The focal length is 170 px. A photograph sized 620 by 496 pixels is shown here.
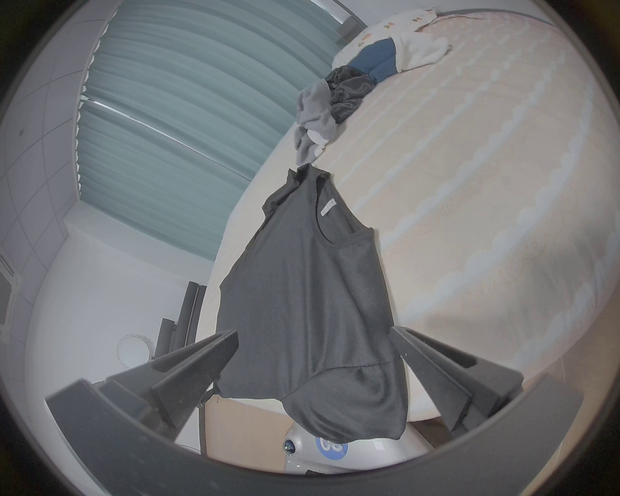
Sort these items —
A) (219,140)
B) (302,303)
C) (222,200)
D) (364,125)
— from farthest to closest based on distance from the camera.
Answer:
(222,200), (219,140), (364,125), (302,303)

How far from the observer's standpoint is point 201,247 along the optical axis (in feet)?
7.359

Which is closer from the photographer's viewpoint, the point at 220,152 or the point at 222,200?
the point at 220,152

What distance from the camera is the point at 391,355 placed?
121 mm

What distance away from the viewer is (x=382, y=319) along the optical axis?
141 mm

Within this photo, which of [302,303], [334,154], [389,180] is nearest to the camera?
[389,180]

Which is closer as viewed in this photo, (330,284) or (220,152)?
(330,284)

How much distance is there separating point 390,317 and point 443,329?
4.7 cm

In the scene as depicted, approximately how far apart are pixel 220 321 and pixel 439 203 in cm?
66.7

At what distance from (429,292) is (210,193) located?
195.6cm

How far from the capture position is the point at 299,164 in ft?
1.442

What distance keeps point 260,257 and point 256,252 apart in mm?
51

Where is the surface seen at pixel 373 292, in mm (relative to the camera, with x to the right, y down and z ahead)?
(64, 44, 157)

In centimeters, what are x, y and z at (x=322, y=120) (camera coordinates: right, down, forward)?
(3.0, -29.7, 33.2)

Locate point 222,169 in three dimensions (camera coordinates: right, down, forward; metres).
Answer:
(-0.830, -0.747, 1.385)

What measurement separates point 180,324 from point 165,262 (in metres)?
0.910

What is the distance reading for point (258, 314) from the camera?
0.321 meters

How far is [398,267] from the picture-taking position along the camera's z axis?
0.151 metres

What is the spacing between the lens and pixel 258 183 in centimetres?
98.3

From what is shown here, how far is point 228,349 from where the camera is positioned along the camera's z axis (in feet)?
0.262

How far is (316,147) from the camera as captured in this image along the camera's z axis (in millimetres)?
399

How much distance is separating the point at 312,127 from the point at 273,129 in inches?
43.60

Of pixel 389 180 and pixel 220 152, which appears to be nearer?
pixel 389 180
